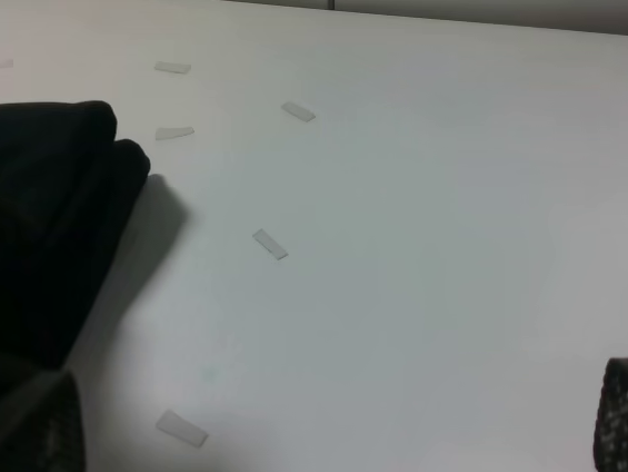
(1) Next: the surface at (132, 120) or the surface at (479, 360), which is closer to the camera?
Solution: the surface at (479, 360)
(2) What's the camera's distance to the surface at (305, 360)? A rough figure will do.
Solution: 41 centimeters
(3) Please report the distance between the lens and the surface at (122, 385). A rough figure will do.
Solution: 41 centimeters
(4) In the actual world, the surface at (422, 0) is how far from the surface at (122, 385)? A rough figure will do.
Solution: 48 centimeters
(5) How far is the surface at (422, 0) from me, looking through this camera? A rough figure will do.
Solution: 68 centimeters
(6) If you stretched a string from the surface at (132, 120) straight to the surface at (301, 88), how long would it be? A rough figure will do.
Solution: 15 centimeters
